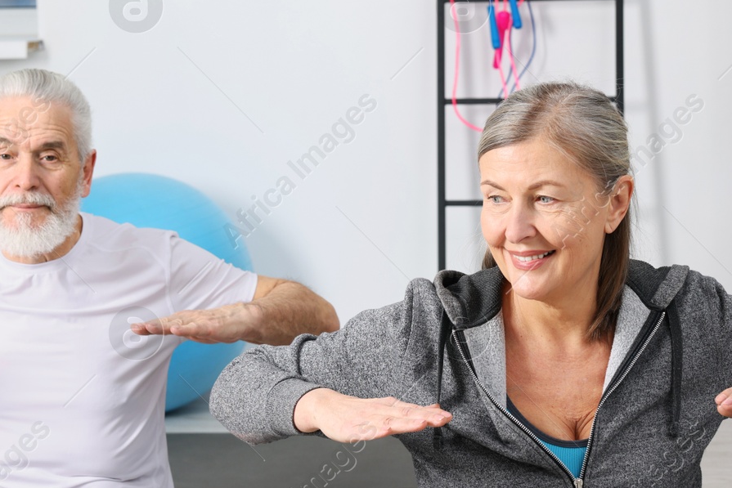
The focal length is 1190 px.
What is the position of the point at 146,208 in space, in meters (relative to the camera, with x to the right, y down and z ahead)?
(-0.64, -0.10, 3.42)

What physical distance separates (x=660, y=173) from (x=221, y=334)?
7.12 ft

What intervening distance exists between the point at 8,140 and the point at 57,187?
0.11m

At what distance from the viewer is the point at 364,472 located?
124 inches

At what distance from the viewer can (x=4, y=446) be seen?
1883 millimetres

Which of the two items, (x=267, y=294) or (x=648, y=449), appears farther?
(x=267, y=294)

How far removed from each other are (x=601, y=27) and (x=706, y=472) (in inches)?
53.8

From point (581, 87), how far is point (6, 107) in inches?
37.5

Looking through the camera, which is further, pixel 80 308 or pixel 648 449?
pixel 80 308

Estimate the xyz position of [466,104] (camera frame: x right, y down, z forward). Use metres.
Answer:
(0.32, -0.44, 3.74)

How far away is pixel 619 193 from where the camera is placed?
160cm

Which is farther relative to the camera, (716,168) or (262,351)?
(716,168)

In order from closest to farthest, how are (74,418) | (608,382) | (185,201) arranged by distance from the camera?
(608,382), (74,418), (185,201)

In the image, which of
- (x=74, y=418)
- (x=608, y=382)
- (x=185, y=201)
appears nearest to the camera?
(x=608, y=382)

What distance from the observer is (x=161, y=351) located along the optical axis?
1.94 m

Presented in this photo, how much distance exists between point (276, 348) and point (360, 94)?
7.06ft

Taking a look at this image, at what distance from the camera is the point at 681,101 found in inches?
146

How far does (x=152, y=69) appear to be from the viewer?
148 inches

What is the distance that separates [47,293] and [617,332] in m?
0.93

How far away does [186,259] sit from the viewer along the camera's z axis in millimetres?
2083

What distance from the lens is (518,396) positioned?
1.60 m

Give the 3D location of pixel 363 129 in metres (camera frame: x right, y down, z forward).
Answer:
(-0.01, -0.36, 3.77)

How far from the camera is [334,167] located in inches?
149
